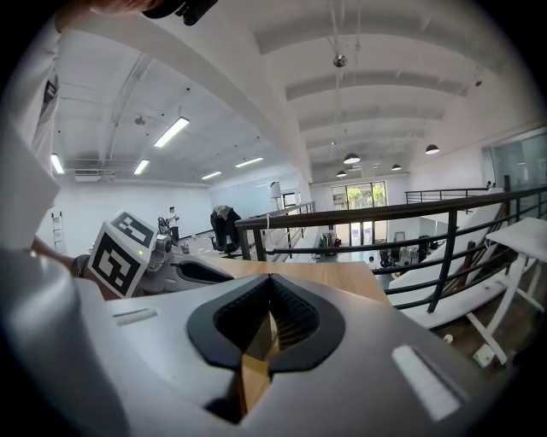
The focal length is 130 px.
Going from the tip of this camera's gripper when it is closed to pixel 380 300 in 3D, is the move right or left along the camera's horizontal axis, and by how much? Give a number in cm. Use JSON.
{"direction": "right", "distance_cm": 34.9}

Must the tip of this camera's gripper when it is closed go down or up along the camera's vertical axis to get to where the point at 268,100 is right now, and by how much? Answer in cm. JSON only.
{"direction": "up", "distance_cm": 173.8}

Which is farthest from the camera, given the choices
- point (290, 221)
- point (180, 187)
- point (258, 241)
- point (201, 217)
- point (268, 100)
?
point (201, 217)

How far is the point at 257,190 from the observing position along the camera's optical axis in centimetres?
553.4

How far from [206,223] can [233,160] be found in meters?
3.463

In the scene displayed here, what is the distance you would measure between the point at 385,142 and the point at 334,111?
10.176 ft

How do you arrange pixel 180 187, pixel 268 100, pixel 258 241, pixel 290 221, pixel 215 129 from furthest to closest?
pixel 180 187
pixel 215 129
pixel 268 100
pixel 258 241
pixel 290 221

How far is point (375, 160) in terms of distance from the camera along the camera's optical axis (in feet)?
16.115

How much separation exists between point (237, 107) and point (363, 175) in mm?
6108

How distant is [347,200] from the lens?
5.662 meters

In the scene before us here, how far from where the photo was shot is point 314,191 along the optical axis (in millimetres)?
6090

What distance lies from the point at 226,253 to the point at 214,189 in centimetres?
461.3

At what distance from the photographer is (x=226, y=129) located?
332.6cm

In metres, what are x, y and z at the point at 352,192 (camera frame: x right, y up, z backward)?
(3.667, 1.082, -5.546)

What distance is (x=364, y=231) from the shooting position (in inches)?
257.87

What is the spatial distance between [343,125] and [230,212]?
434.7 cm

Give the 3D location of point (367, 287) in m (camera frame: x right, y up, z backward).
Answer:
(0.345, -0.268, -0.382)

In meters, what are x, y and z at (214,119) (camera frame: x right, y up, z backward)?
(-1.590, 2.527, -2.779)

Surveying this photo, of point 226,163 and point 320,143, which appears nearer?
point 320,143

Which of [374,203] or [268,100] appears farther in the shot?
[374,203]

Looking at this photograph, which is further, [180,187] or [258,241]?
[180,187]

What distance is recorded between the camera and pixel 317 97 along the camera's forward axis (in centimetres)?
239.3

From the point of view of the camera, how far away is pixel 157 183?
4237 mm

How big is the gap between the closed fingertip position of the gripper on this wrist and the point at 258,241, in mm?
810

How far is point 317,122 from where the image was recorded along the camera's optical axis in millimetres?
3397

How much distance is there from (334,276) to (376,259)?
6402 mm

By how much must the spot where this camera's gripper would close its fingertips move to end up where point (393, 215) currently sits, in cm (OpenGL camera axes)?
(68.0, 5.1, -47.6)
